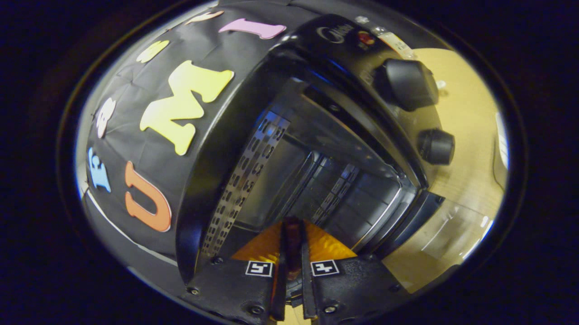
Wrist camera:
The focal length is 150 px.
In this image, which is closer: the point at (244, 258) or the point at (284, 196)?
point at (244, 258)
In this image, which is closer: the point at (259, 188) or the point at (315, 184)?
point at (315, 184)
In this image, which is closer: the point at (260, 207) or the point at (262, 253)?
point at (262, 253)
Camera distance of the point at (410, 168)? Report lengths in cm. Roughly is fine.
8
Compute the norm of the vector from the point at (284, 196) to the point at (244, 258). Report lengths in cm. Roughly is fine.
21
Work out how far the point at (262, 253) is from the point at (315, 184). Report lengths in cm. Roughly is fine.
17
